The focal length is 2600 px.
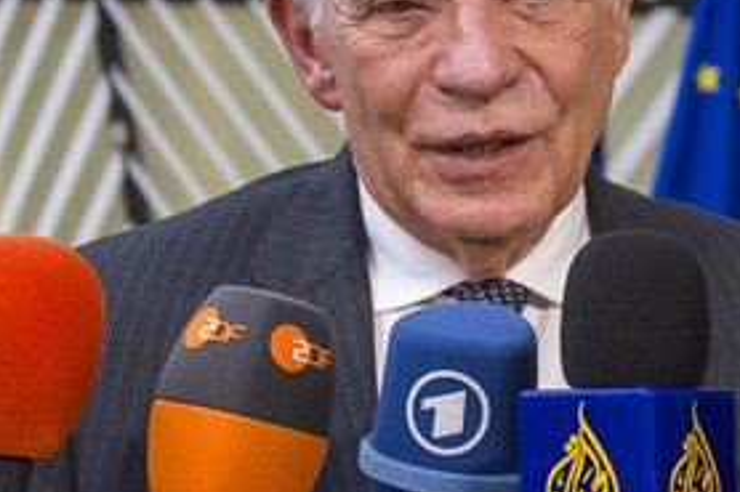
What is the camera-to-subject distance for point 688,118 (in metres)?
7.51

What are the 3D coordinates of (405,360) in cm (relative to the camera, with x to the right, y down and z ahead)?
(2, 6, 138)

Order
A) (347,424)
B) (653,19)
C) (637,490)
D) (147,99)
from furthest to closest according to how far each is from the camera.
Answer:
(147,99), (653,19), (347,424), (637,490)

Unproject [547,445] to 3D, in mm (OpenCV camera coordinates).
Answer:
(89, 101, 1307)

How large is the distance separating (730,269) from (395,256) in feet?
0.87

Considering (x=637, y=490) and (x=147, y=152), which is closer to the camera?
(x=637, y=490)

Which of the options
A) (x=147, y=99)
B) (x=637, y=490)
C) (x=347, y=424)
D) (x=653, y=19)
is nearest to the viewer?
(x=637, y=490)

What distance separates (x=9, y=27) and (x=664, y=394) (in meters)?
10.3

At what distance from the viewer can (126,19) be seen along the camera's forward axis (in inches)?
428

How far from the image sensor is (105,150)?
11126 millimetres

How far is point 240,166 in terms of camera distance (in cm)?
1080

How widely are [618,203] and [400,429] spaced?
2.18 ft

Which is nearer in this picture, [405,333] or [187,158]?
[405,333]

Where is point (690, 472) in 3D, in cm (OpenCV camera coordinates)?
(16, 11, 130)

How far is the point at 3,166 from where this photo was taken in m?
11.7

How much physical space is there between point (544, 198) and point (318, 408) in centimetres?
46

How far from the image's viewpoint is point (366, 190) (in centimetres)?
195

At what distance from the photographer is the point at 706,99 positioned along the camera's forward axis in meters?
7.50

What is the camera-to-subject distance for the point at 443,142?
72.0 inches

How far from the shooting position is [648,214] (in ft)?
6.67

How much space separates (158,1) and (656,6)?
236 cm

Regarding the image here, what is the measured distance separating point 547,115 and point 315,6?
0.64 ft
